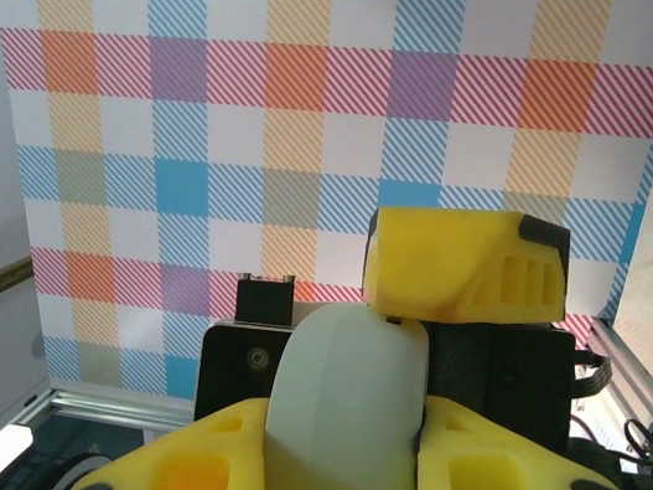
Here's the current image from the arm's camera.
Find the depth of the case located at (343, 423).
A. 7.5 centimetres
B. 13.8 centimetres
A. 7.5 centimetres
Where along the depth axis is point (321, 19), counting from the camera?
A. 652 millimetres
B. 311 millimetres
A. 652 millimetres
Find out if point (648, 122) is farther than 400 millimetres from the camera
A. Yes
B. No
A. Yes
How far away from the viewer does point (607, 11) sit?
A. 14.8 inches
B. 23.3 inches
B. 23.3 inches
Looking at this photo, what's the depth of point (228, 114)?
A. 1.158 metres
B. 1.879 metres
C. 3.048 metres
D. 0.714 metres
D. 0.714 metres
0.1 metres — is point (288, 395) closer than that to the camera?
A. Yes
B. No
A. Yes
